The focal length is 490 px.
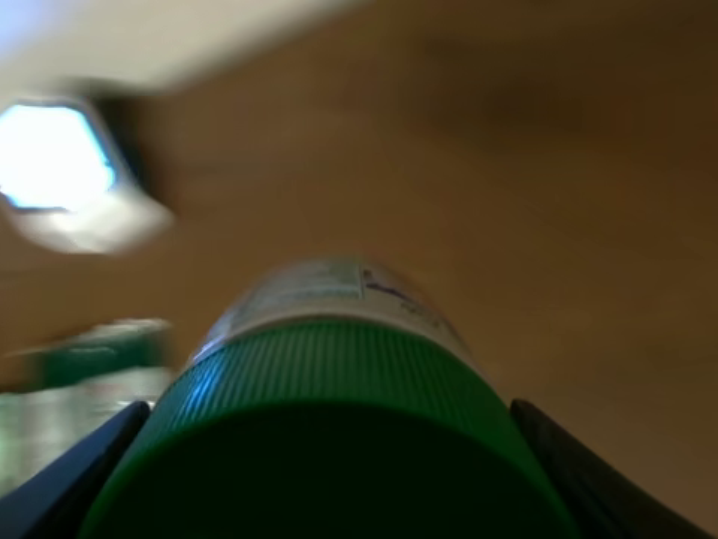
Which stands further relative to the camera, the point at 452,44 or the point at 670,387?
the point at 452,44

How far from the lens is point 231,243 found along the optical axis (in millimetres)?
421

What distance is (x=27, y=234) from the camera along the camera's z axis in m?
0.489

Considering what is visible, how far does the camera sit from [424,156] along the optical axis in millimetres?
385

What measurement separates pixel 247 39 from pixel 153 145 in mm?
136

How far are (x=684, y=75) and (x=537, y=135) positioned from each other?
9.9 cm

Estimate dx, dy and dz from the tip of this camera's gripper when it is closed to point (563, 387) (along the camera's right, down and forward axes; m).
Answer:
(0.145, 0.045, 0.244)

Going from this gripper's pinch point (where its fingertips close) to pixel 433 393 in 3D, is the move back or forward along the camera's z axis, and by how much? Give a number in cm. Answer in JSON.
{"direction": "back", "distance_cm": 2.6}

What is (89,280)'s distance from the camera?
0.458 meters

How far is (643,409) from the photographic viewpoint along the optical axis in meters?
0.325

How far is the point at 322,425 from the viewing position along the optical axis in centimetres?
6.1

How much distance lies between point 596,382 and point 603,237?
9.8 centimetres

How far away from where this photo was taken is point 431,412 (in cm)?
6.3

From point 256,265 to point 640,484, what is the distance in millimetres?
315

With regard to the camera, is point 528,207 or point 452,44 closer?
point 528,207

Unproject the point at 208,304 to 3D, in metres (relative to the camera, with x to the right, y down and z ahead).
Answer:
(-0.133, 0.031, 0.419)

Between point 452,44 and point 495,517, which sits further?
point 452,44

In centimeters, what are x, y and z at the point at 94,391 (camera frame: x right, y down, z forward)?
(-23.7, 10.9, 41.8)

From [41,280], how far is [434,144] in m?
0.411

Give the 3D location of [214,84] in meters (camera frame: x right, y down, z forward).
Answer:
(-0.137, -0.175, 0.449)

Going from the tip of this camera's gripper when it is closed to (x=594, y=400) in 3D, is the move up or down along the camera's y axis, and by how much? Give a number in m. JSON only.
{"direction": "down", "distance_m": 0.052}

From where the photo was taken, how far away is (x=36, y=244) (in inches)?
19.00

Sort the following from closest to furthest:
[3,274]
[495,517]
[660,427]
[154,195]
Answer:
[495,517] → [660,427] → [154,195] → [3,274]

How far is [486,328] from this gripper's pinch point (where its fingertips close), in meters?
0.280

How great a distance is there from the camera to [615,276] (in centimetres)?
33.9

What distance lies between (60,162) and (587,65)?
425 millimetres

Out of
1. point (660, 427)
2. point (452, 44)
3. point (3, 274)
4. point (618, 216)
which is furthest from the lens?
point (3, 274)
